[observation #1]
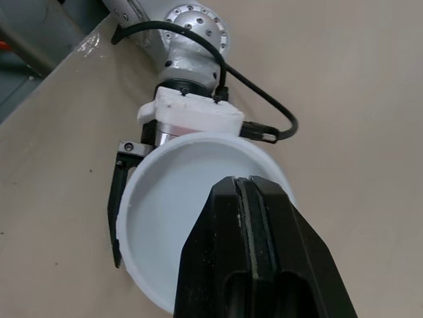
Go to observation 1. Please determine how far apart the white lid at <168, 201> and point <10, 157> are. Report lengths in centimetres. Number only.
16.8
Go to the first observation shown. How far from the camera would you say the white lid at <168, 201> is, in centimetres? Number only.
10.9
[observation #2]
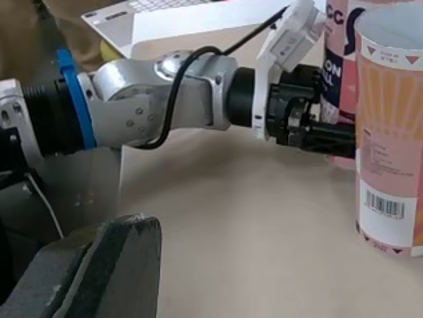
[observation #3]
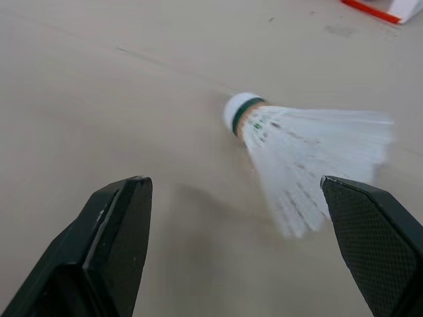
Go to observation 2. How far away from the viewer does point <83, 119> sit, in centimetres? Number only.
40.3
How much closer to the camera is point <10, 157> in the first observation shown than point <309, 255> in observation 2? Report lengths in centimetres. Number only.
12.5
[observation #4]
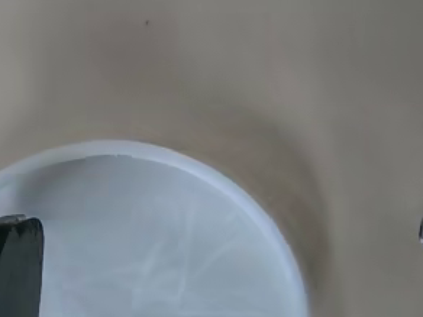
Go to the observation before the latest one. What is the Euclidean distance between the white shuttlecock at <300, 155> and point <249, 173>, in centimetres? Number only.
3.0
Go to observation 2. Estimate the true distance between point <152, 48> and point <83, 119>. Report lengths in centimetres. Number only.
25.8
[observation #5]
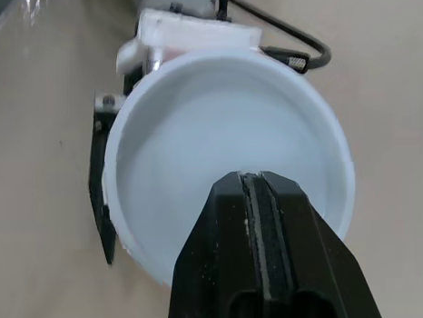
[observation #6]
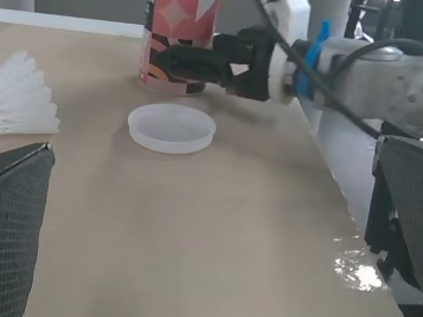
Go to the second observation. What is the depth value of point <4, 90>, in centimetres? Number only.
40.0
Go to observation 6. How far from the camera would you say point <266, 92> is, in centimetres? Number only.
40.2
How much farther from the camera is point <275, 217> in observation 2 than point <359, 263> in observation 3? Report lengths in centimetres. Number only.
29.6
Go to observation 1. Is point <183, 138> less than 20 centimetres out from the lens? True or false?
true
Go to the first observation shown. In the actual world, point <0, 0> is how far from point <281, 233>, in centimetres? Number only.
39.7
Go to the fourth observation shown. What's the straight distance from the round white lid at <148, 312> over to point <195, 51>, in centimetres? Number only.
4.9
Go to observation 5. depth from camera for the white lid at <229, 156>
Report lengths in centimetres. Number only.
10.7
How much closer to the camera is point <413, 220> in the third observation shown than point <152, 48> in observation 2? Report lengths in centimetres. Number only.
57.5
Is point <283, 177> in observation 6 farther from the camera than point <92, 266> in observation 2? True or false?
true
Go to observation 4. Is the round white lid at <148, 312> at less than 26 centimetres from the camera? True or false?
true
